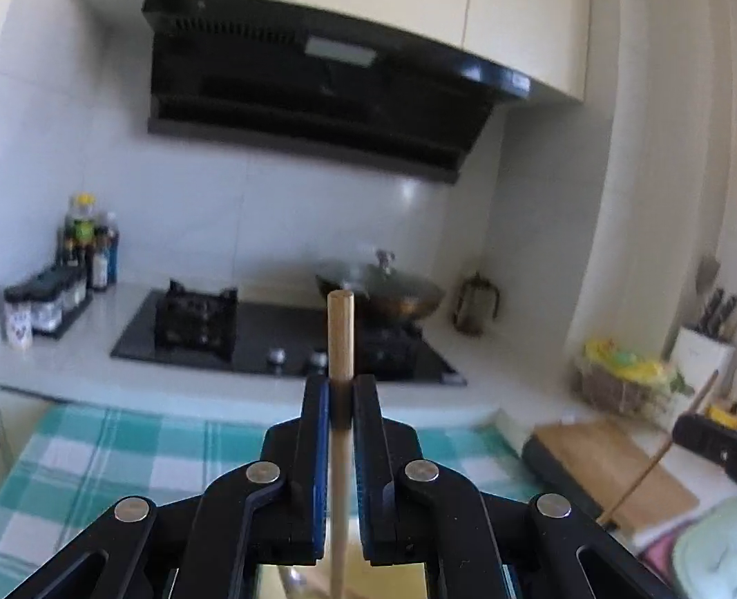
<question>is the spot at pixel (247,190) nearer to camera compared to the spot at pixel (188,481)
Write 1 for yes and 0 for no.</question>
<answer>0</answer>
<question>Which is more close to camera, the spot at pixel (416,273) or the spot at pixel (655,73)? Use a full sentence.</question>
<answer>Looking at the spot at pixel (416,273) and the spot at pixel (655,73), the camera sits closer to the spot at pixel (655,73).</answer>
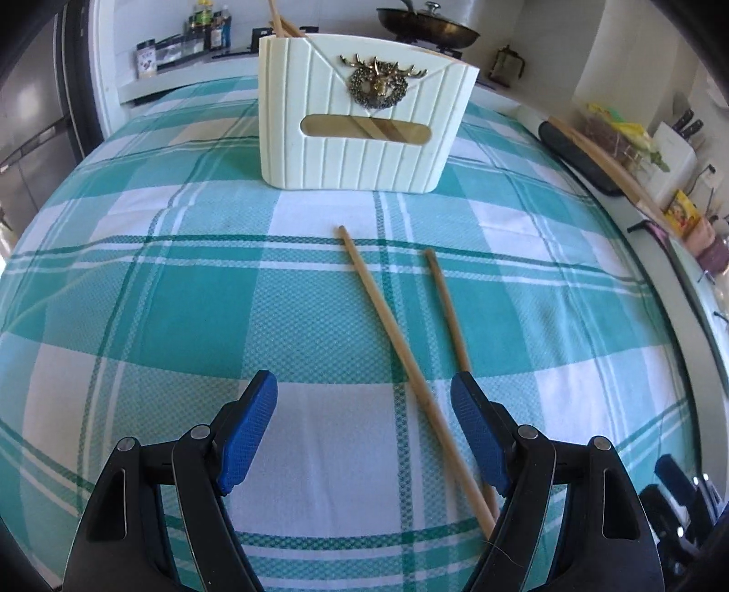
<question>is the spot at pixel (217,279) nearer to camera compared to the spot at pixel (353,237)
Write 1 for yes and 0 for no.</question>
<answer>1</answer>
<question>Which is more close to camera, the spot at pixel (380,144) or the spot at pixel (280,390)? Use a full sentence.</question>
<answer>Looking at the spot at pixel (380,144) and the spot at pixel (280,390), the camera sits closer to the spot at pixel (280,390).</answer>
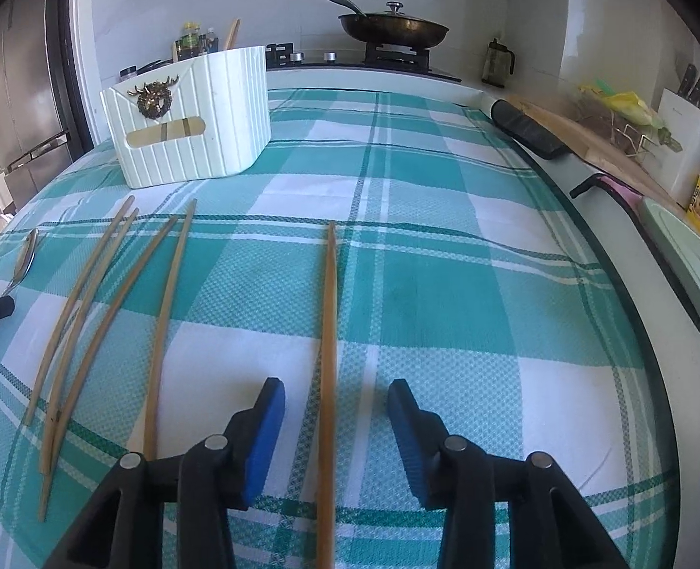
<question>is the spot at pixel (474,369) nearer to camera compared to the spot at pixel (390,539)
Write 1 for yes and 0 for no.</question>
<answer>0</answer>
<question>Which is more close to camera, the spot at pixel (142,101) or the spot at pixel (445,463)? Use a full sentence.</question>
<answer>Looking at the spot at pixel (142,101) and the spot at pixel (445,463), the camera sits closer to the spot at pixel (445,463).</answer>
